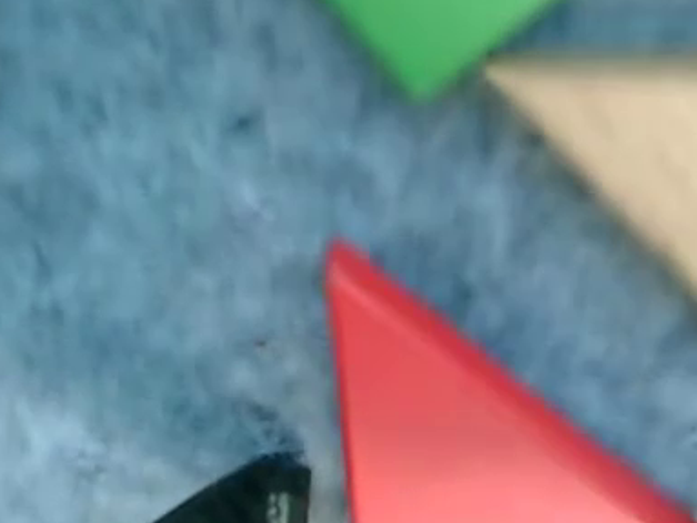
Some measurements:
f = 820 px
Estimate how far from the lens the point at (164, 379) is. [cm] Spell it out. eleven centimetres
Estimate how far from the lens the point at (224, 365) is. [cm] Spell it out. eleven centimetres
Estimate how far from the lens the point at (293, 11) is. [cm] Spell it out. eight centimetres
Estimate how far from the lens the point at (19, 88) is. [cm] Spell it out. nine centimetres
